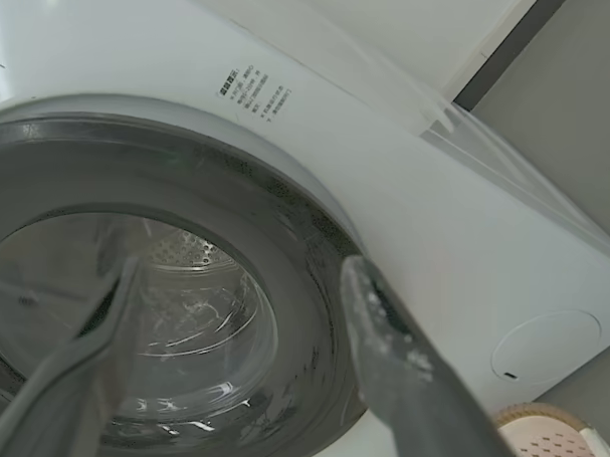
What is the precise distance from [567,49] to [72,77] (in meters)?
0.870

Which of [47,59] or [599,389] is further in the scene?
[599,389]

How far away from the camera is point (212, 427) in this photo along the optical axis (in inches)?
22.83

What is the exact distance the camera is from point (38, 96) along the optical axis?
356 mm

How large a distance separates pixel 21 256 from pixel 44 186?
12.8cm

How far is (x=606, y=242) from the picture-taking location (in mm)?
585

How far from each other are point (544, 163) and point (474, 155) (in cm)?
40.3

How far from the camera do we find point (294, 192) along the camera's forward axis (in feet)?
1.199

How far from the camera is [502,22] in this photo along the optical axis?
98.7cm

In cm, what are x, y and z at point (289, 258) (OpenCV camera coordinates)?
(-1.3, 2.5, 41.3)

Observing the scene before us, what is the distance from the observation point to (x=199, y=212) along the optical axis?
1.267 feet

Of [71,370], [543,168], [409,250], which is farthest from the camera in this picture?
[543,168]

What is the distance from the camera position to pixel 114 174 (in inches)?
13.87

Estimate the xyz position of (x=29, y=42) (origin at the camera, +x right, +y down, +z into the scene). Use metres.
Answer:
(-0.200, -0.137, 0.337)

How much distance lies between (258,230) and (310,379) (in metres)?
0.196

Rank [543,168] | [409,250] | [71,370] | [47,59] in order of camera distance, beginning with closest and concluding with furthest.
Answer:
[71,370], [47,59], [409,250], [543,168]

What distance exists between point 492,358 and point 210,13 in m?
0.468

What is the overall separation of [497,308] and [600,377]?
0.186 metres

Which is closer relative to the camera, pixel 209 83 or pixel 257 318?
pixel 209 83

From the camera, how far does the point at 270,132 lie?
0.391 meters

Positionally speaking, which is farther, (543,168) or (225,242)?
(543,168)

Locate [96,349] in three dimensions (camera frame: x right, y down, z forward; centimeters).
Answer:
(-3.6, 2.1, 8.2)

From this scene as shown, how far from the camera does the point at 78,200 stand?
14.74 inches
